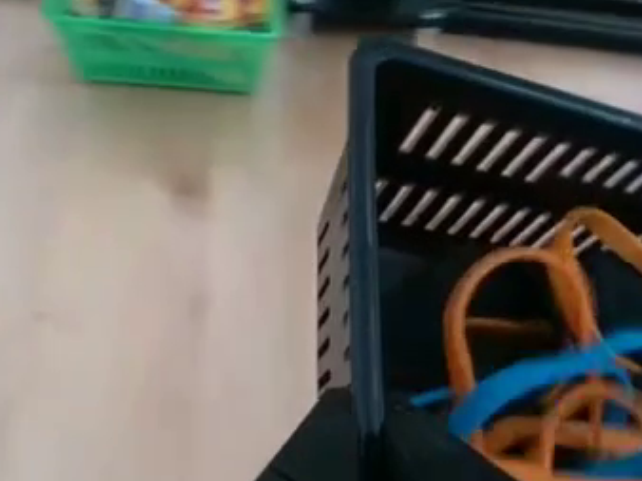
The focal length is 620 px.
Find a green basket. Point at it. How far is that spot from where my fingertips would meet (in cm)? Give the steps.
Where the fingertips would meet: at (369, 418), depth ~ 10.9 cm
Green basket: at (141, 52), depth ~ 41.2 cm
Ahead = object depth - fingertip depth = 41.2 - 10.9 = 30.3 cm
Right of the fingertips ~ -12.3 cm
Down from the fingertips ~ -19.3 cm
Total distance = sqrt(ahead**2 + right**2 + down**2) = sqrt(30.3**2 + (-12.3)**2 + (-19.3)**2) = 38.0 cm
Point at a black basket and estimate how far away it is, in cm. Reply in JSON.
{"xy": [483, 153], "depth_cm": 16.6}
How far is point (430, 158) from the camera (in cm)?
16.6
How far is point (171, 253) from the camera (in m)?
0.37
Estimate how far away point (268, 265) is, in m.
0.38
